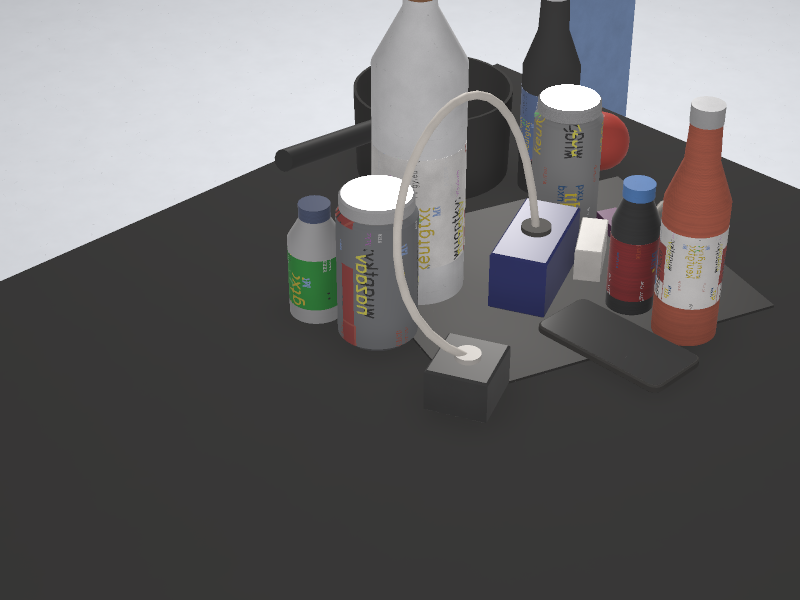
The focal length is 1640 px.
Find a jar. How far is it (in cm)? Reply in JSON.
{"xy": [568, 147], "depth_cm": 159.4}
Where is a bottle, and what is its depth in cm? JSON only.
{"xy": [633, 248], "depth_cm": 150.7}
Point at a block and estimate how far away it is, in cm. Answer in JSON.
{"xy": [590, 249], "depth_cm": 158.1}
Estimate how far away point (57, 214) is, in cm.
335.2
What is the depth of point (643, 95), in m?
3.81
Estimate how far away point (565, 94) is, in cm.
160.7
